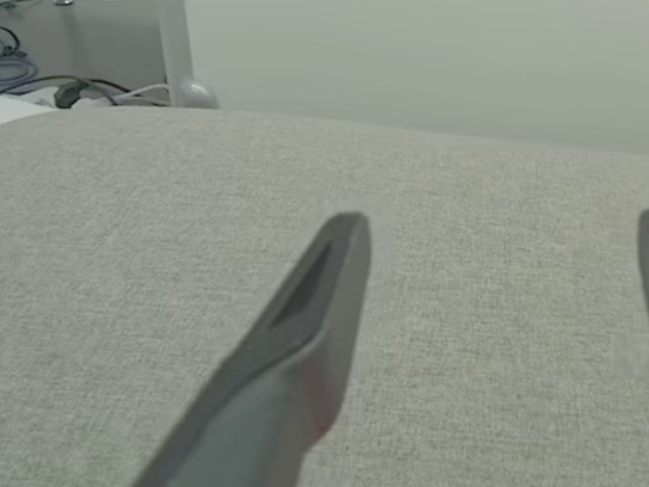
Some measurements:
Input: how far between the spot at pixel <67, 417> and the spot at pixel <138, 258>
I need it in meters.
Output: 0.091
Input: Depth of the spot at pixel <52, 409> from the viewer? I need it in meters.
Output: 0.288
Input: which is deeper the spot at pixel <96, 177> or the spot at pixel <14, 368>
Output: spot at pixel <96, 177>
